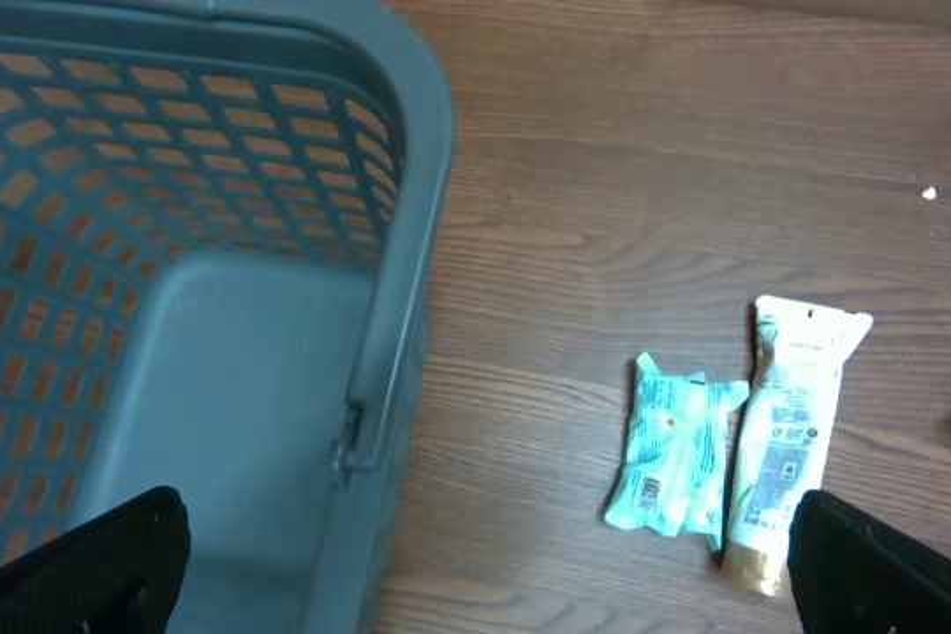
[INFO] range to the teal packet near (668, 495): 39.7 cm
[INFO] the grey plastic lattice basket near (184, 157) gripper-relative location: 17.3 cm to the left, 1.1 cm up, 26.6 cm forward
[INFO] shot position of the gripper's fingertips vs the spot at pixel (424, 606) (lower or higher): higher
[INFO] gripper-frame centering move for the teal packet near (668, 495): 13.0 cm to the right, 21.3 cm down
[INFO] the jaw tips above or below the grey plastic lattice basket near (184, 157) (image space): below
